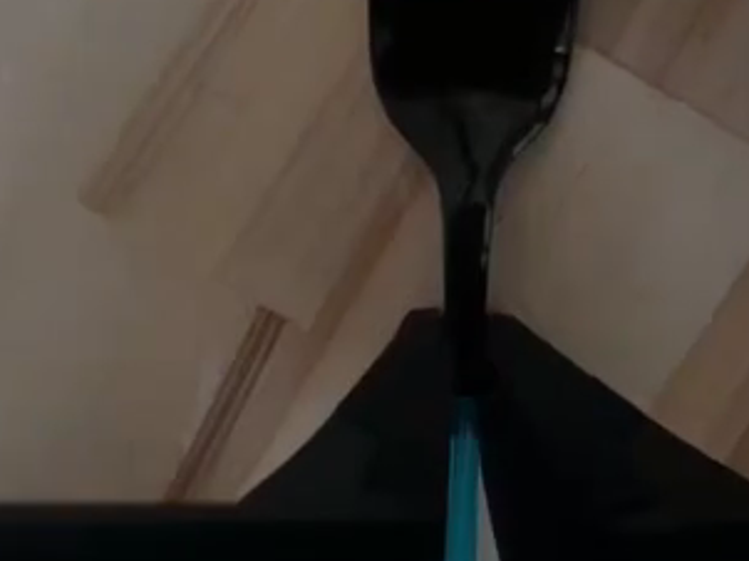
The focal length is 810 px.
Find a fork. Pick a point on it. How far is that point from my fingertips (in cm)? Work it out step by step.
Where the fingertips would meet: at (473, 360), depth ≈ 11.0 cm
Fork: at (474, 33), depth ≈ 9.3 cm
Ahead = object depth − fingertip depth = 9.3 − 11.0 = -1.7 cm
Right of the fingertips ≈ -0.1 cm
Down from the fingertips ≈ -4.0 cm
Straight-line distance = √(ahead² + right² + down²) = √((-1.7)² + (-0.1)² + (-4.0)²) = 4.3 cm
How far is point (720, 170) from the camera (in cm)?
9.8
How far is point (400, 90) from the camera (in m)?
0.094
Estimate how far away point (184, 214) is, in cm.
10.2
